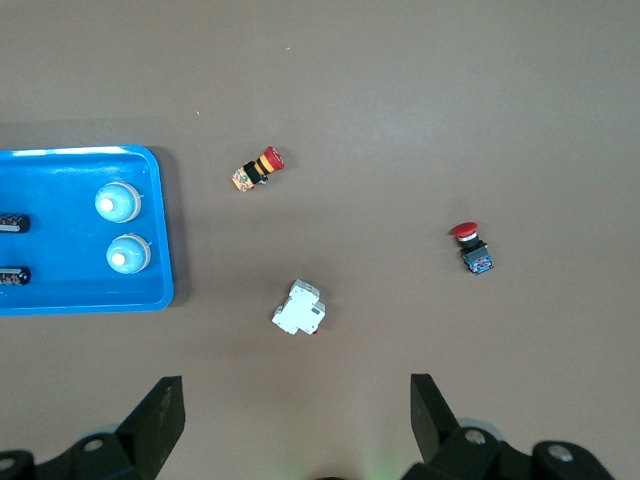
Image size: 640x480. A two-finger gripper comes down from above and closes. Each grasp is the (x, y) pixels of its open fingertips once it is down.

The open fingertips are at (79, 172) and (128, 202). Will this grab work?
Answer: No

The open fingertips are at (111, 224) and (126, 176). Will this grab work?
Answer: Yes

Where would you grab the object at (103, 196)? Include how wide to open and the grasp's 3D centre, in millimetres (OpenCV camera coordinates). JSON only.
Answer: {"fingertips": [[114, 175], [129, 227]], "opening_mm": 82, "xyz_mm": [-313, -62, 601]}

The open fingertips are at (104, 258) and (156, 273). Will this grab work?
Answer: Yes

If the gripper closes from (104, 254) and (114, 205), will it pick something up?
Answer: No

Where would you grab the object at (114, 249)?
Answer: [[118, 230], [144, 275]]

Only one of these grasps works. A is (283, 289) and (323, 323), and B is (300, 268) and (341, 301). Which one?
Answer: A

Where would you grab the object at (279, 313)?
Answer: [[274, 301], [327, 310]]

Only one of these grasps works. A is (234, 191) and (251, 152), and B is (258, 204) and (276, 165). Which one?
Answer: A

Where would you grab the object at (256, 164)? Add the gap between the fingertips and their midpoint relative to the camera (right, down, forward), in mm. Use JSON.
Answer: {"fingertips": [[249, 155], [271, 186]], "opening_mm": 57, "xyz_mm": [-96, -109, 601]}

